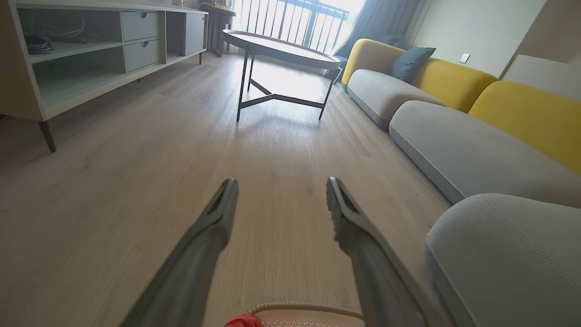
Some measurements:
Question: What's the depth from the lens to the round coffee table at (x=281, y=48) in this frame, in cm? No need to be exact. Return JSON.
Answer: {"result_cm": 130}

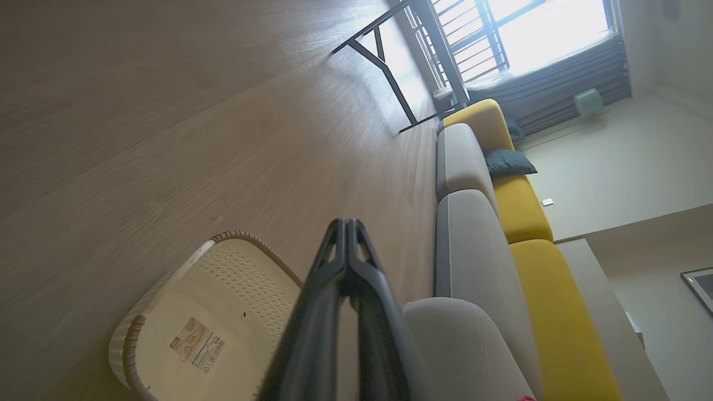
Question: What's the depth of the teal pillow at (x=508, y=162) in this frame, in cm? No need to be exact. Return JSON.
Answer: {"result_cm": 245}

